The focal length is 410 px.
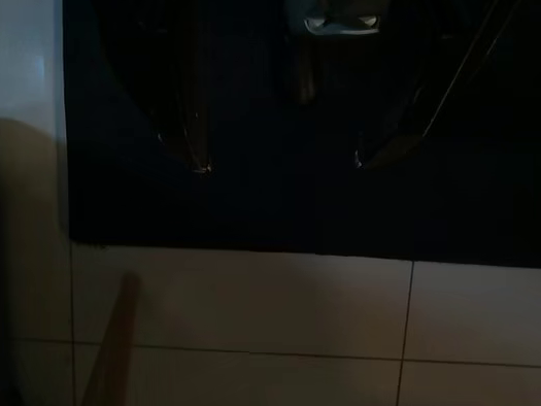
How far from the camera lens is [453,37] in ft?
0.237

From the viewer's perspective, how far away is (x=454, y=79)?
3.01 inches

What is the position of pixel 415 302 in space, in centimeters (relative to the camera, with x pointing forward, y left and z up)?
(65.7, -23.0, -15.8)

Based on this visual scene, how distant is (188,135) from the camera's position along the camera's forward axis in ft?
0.288

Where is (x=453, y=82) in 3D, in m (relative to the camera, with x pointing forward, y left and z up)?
(0.077, -0.034, 0.022)

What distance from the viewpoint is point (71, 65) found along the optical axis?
547 mm

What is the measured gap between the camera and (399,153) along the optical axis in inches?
3.87

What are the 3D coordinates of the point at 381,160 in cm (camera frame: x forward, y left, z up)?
(10.4, -2.8, 1.1)

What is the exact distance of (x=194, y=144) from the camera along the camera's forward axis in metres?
0.093

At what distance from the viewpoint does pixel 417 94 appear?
81 millimetres

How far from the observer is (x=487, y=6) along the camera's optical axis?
6.7 centimetres

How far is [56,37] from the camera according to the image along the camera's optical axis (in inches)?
21.53
